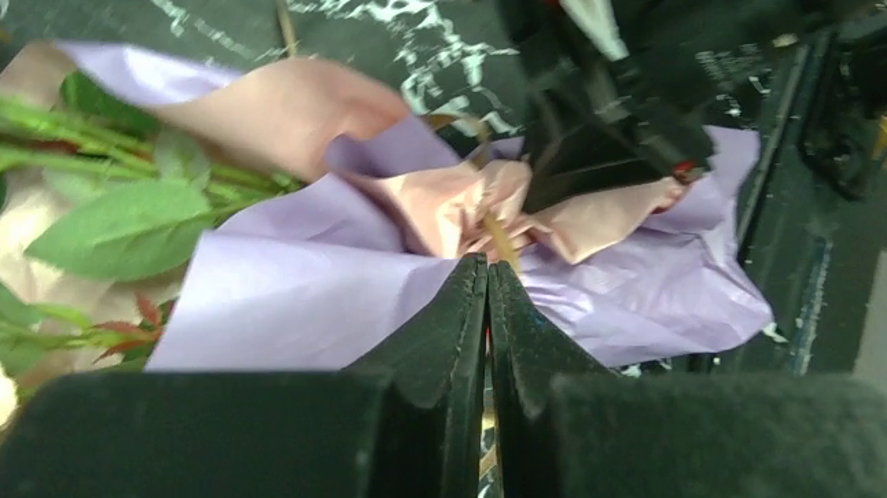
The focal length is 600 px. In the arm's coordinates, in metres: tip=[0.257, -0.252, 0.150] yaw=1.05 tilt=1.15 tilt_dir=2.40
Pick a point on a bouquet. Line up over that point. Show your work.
Bouquet: at (195, 216)
Going straight down, the gripper lands at: (350, 295)
Error right in the image: about -0.067 m
Error up in the image: about 0.024 m
Image right, in the arm's axes = (cos(yaw), sin(yaw)) = (cos(1.05), sin(1.05)) = (0.498, 0.867)
Image up, in the arm's axes = (-sin(yaw), cos(yaw)) = (-0.867, 0.498)
Move = error right * image right + error up * image up = -0.067 * (0.498, 0.867) + 0.024 * (-0.867, 0.498) = (-0.054, -0.046) m
Goal = tip + move = (0.257, -0.252) + (-0.054, -0.046) = (0.203, -0.298) m
Distance to move = sqrt((-0.054)^2 + (-0.046)^2) = 0.071 m
Lined up before the move (within 0.02 m)? 0.071 >= 0.02, so no
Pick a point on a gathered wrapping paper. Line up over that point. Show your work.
Gathered wrapping paper: at (628, 294)
Going straight down, the gripper lands at: (350, 295)
Error right in the image: about 0.133 m
Error up in the image: about 0.003 m
Image right, in the arm's axes = (cos(yaw), sin(yaw)) = (cos(1.05), sin(1.05)) = (0.498, 0.867)
Image up, in the arm's axes = (-sin(yaw), cos(yaw)) = (-0.867, 0.498)
Move = error right * image right + error up * image up = 0.133 * (0.498, 0.867) + 0.003 * (-0.867, 0.498) = (0.064, 0.117) m
Goal = tip + move = (0.257, -0.252) + (0.064, 0.117) = (0.321, -0.135) m
Distance to move = sqrt(0.064^2 + 0.117^2) = 0.133 m
Lined up before the move (within 0.02 m)? 0.133 >= 0.02, so no
